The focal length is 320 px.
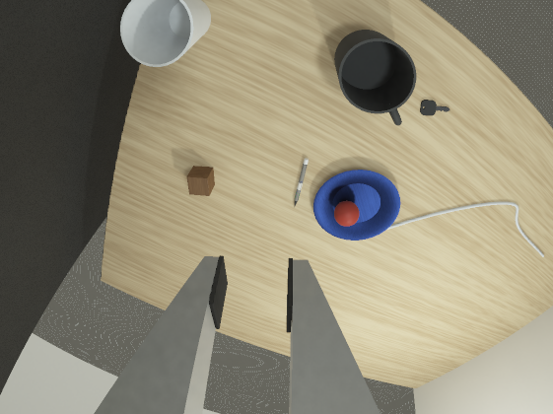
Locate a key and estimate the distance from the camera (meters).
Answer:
[431, 107], 0.418 meters

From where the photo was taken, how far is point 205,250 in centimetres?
65.4

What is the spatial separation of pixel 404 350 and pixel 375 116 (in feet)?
2.32

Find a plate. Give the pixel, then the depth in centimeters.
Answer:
(366, 196), 52.5 centimeters

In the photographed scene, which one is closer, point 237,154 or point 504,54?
point 237,154

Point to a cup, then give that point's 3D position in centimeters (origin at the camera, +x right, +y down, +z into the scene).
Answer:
[163,26], at (-15.2, -24.5, 37.2)

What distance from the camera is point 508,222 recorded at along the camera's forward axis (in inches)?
20.49

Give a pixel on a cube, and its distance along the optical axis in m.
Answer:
(201, 180), 0.505 m

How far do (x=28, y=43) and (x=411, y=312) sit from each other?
0.89 meters

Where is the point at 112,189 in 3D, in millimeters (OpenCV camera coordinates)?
(-322, -36, 583)

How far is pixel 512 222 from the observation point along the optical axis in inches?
20.43

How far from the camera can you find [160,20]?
362 millimetres

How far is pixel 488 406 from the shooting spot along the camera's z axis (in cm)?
69.4

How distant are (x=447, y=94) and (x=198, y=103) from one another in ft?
1.20

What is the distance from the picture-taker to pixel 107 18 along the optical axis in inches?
16.22

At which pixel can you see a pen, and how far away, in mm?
[301,180], 518 mm

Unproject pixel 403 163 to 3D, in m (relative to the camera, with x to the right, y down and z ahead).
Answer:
(0.201, -0.070, 0.483)

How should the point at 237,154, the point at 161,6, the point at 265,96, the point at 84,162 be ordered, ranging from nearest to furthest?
the point at 161,6
the point at 265,96
the point at 237,154
the point at 84,162

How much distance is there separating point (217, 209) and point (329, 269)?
257 mm

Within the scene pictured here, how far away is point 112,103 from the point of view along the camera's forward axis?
617 mm

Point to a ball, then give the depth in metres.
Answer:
[346, 213], 0.504 metres

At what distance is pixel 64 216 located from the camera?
61.2cm
